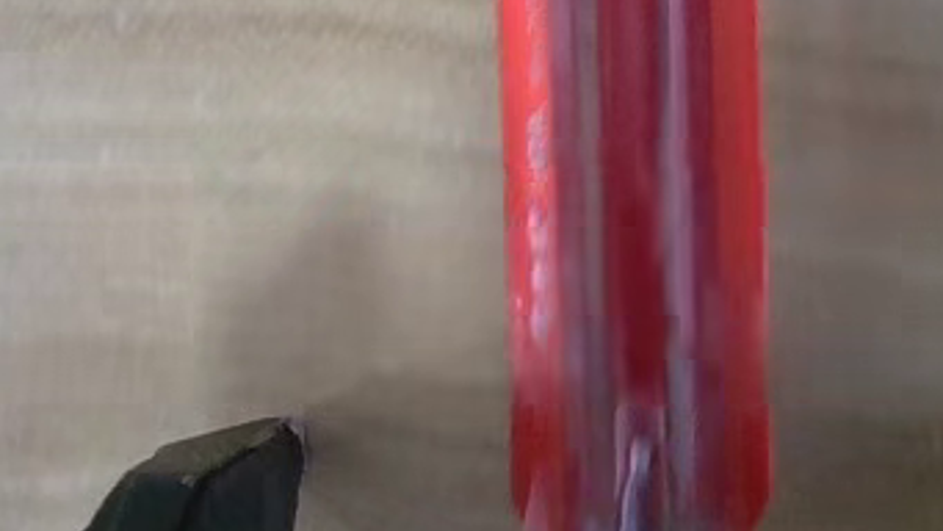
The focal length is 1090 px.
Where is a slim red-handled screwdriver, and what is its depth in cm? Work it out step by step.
Position in the image: (631, 333)
Endpoints: (513, 398), (767, 391)
Apparent size = √((767 - 513)² + (398 - 391)²) = 254 px
Real size ≈ 2.3 cm
Depth = focal length × real size / apparent size = 1090 × 2.3 / 254 = 9.9 cm
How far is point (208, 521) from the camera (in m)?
0.078
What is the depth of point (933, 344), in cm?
11.2
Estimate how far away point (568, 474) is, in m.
0.095
